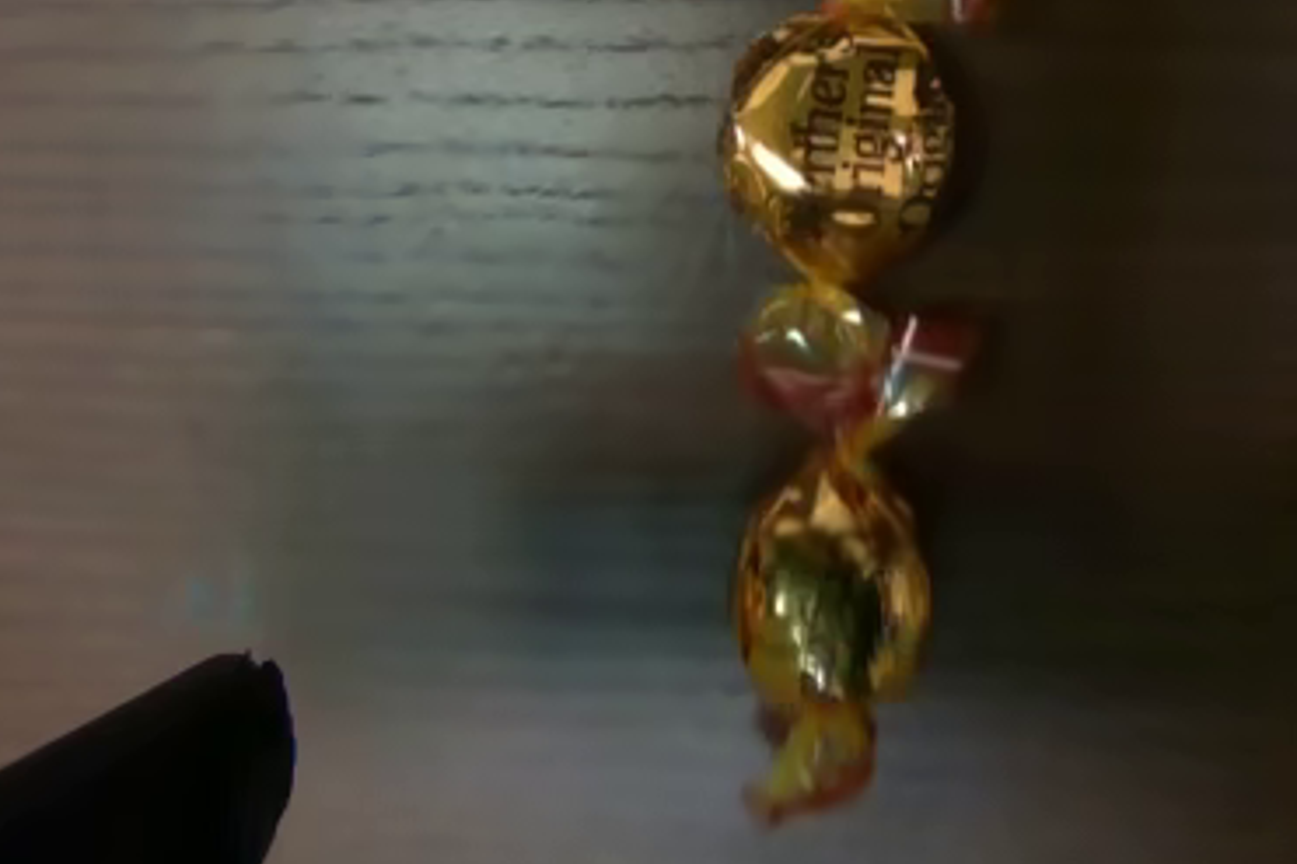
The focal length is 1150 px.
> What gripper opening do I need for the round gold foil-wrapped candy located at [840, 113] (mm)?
21
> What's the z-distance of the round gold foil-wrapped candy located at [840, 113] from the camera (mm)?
104
